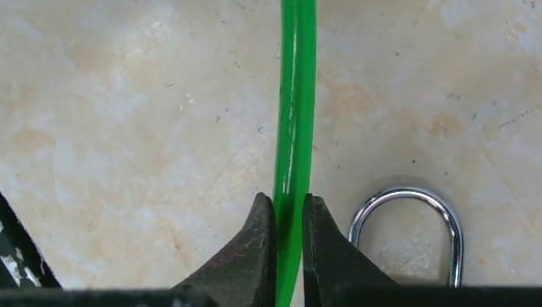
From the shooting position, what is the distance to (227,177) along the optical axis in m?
0.228

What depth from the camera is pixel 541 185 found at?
20.3 centimetres

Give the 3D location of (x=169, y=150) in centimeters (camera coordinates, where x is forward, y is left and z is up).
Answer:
(23.3, 5.1, 0.1)

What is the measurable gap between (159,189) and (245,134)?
0.053 meters

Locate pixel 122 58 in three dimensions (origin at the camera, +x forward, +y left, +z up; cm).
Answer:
(23.7, 7.6, 4.9)

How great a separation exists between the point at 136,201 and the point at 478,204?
17.0 cm

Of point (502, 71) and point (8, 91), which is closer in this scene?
point (502, 71)

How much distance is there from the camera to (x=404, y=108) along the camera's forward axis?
21.3 centimetres

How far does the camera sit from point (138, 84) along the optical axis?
23.6cm

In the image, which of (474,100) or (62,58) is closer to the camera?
(474,100)

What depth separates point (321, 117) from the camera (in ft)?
0.721

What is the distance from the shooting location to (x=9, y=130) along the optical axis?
0.248 meters

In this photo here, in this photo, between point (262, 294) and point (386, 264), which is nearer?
point (262, 294)

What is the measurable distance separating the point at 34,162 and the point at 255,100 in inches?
4.81

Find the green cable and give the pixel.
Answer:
(295, 47)

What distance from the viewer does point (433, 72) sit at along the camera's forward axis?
21.0cm

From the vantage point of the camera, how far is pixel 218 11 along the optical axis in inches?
8.98
